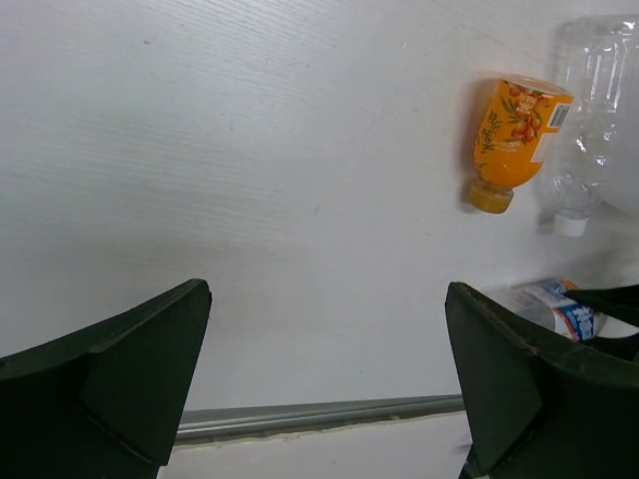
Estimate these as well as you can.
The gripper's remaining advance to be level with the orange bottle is 21.4 centimetres.
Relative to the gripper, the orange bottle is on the right.
